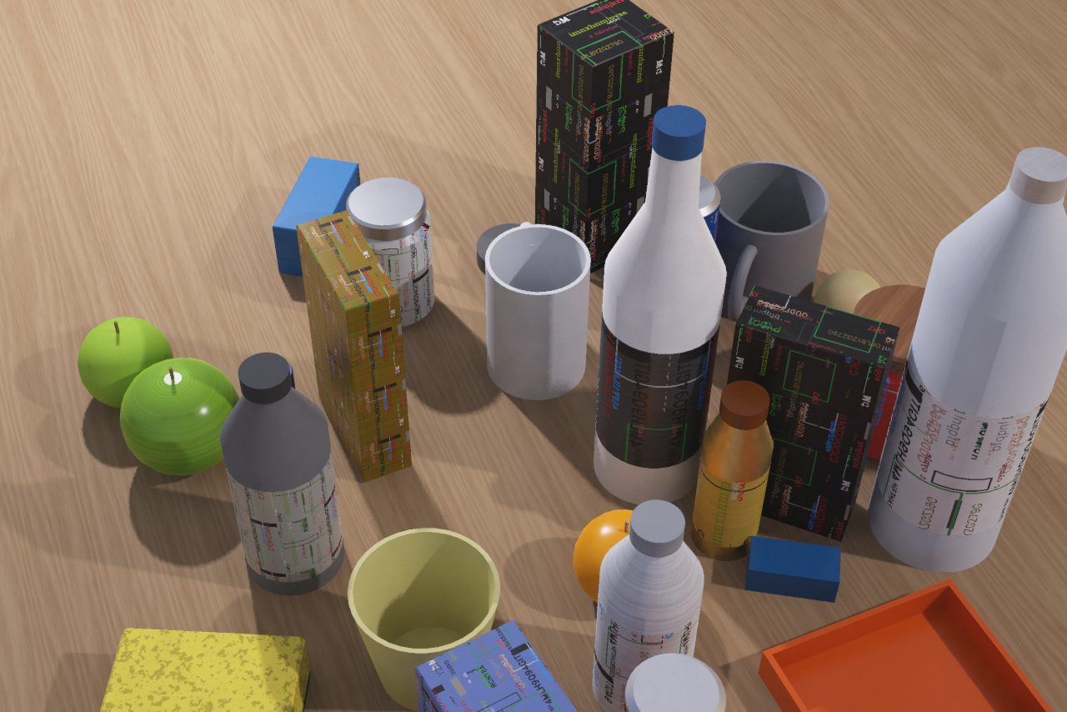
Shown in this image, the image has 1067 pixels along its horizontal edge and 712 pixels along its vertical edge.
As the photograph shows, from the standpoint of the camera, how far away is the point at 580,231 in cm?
118.7

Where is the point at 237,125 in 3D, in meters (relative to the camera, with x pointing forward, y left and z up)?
(1.352, 0.263, 0.205)

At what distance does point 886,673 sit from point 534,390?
32.3cm

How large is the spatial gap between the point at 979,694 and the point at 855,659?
0.078m

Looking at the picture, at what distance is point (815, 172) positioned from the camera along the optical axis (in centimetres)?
131.3

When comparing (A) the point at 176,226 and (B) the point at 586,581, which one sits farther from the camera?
(A) the point at 176,226

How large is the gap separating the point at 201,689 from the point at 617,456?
1.026ft

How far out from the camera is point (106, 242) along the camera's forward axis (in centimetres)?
124.1

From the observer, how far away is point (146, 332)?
108.7 cm

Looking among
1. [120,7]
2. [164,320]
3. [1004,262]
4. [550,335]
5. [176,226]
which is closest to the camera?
[1004,262]

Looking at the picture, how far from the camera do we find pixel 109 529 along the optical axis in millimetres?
1034

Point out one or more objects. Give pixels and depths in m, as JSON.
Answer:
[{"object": "box", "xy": [356, 343], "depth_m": 0.969}]

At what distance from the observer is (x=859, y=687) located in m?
0.949

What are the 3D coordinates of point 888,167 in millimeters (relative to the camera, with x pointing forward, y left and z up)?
(1318, -308, 164)

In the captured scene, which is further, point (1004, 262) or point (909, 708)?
point (909, 708)

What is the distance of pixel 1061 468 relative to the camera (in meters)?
1.080

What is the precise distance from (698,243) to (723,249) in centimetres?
24.0

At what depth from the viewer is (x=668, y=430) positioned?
3.275 feet
